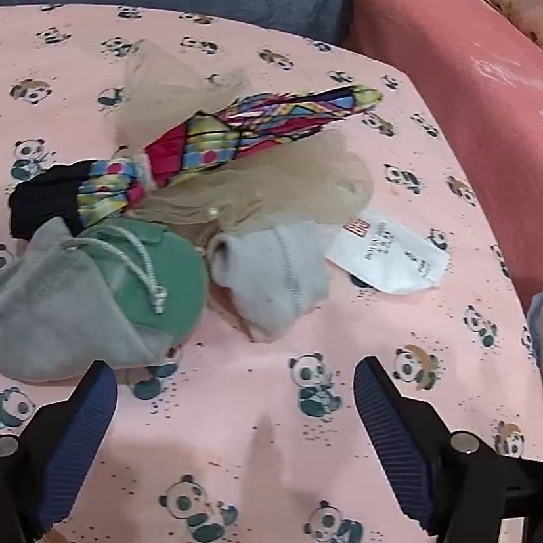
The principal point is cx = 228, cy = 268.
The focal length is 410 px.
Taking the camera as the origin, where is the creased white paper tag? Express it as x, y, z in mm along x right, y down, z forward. (102, 1, 250)
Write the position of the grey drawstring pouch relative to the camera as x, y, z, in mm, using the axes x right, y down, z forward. (-81, 24, 164)
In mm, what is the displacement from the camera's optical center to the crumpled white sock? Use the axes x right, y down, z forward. (18, 13, 192)
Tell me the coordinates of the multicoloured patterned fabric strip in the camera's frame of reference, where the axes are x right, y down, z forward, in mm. (20, -68, 202)
